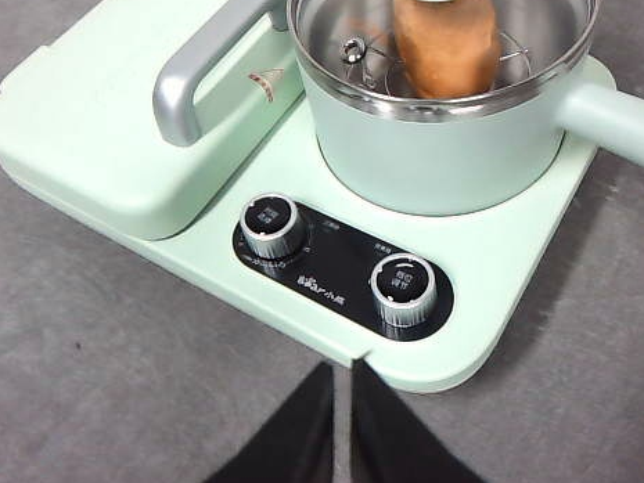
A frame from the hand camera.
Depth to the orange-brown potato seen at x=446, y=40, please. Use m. 0.316 metres
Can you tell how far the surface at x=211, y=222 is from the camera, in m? 0.374 metres
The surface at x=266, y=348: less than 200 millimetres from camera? no
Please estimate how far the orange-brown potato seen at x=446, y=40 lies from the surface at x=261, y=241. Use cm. 14.3 centimetres
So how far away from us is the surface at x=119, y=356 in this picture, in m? 0.399 metres
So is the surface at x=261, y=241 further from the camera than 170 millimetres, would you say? yes
